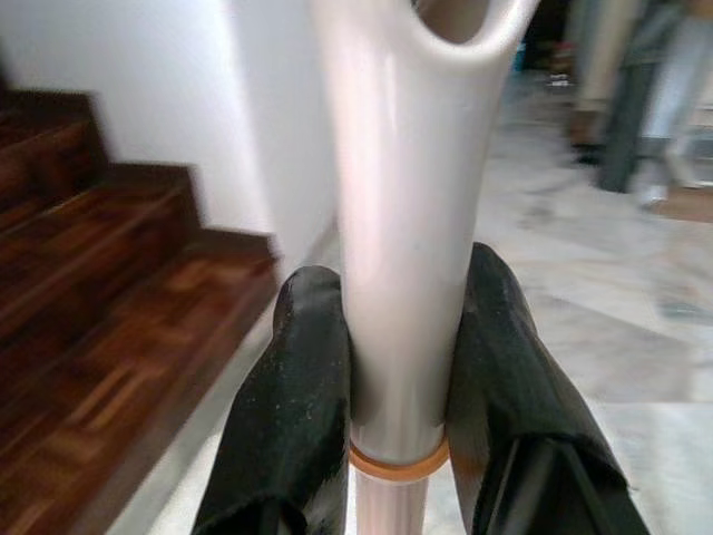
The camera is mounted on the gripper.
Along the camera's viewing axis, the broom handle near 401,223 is 2.4 in out.
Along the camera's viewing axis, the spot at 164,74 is 35.9 in out.
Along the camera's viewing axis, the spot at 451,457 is 3.3 in out.
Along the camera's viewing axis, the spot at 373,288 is 2.6 in out.
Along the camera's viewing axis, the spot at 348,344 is 2.9 in out.
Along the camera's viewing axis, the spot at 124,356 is 34.3 in out.
